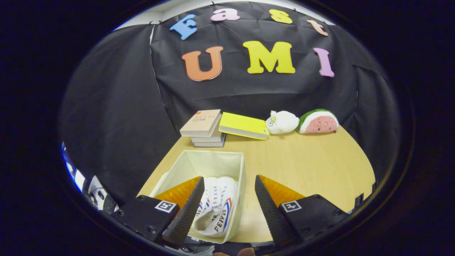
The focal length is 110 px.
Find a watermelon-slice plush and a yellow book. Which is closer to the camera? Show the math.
Watermelon-slice plush: pixel (319, 122), depth ≈ 49.8 cm
Yellow book: pixel (245, 126), depth ≈ 58.3 cm
Compare the depths: 49.8 < 58.3
Answer: watermelon-slice plush
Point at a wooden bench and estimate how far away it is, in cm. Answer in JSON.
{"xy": [305, 167], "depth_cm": 36.8}
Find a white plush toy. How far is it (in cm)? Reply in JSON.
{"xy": [282, 122], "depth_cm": 56.7}
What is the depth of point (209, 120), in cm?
58.2
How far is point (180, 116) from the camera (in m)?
0.95
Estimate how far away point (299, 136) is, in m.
0.56
